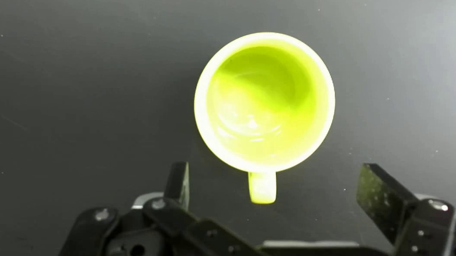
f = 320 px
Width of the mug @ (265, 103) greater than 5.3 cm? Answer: Yes.
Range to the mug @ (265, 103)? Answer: 287 mm.
